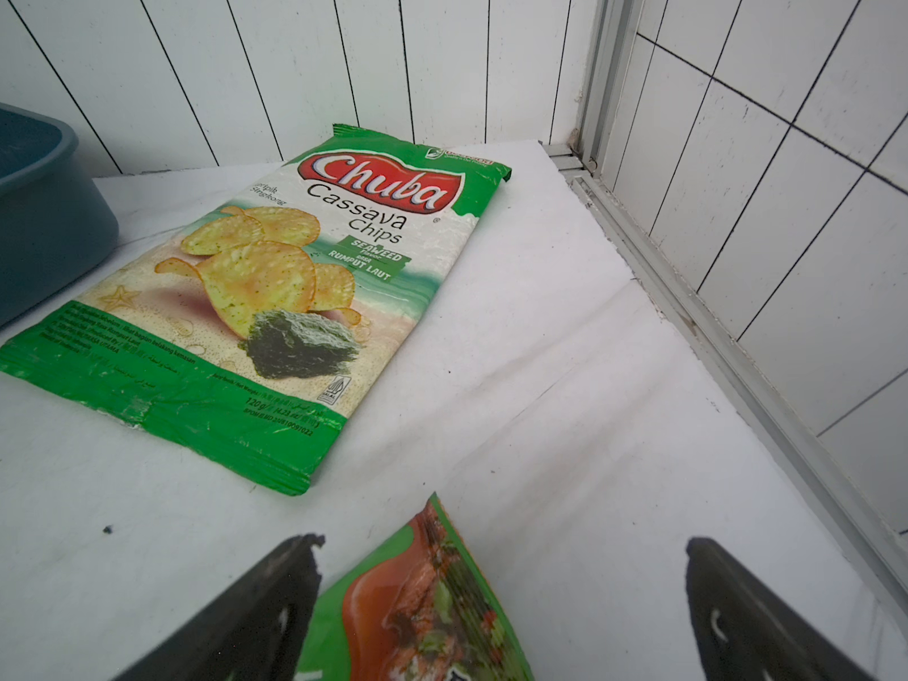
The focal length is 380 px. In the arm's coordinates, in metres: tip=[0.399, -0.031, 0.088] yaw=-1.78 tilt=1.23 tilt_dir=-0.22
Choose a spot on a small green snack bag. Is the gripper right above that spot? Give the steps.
Small green snack bag: at (418, 608)
Where the gripper would land: (499, 607)
Gap right in the image ≈ -0.027 m
Gap up in the image ≈ -0.002 m
Image right, in the arm's axes = (cos(yaw), sin(yaw)) = (cos(-1.78), sin(-1.78)) = (-0.208, -0.978)
Image up, in the arm's axes = (-sin(yaw), cos(yaw)) = (0.978, -0.208)
Move = gap right × image right + gap up × image up = -0.027 × (-0.208, -0.978) + (-0.002) × (0.978, -0.208) = (0.004, 0.027) m
Target = tip + move = (0.399, -0.031) + (0.004, 0.027) = (0.403, -0.004) m
Distance to move = √(0.004² + 0.027²) = 0.027 m
Lined up (within 0.02 m)? 0.027 ≥ 0.02, so no
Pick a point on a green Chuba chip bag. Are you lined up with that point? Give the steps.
Green Chuba chip bag: at (266, 295)
Where the gripper would land: (499, 607)
Gap right in the image ≈ -0.139 m
Gap up in the image ≈ 0.140 m
Image right, in the arm's axes = (cos(yaw), sin(yaw)) = (cos(-1.78), sin(-1.78)) = (-0.208, -0.978)
Image up, in the arm's axes = (-sin(yaw), cos(yaw)) = (0.978, -0.208)
Move = gap right × image right + gap up × image up = -0.139 × (-0.208, -0.978) + 0.140 × (0.978, -0.208) = (0.166, 0.107) m
Target = tip + move = (0.399, -0.031) + (0.166, 0.107) = (0.565, 0.076) m
Distance to move = √(0.166² + 0.107²) = 0.197 m
Lined up (within 0.02 m)? 0.197 ≥ 0.02, so no
